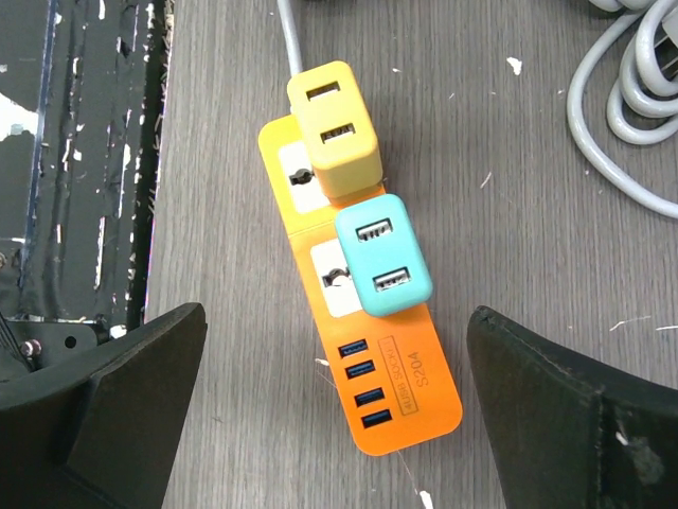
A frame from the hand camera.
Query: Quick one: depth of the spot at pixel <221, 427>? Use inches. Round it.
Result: The spot at pixel <221, 427> sits about 9 inches away.
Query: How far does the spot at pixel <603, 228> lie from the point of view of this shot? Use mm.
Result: It's roughly 226 millimetres from the lens.
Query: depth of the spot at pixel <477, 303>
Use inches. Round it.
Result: Depth: 9 inches.
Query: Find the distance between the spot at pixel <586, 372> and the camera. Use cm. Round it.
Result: The depth is 9 centimetres.
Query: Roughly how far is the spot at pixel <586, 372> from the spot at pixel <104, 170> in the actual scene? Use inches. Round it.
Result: It comes to 10 inches.
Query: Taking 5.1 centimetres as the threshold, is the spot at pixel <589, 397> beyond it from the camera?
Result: yes
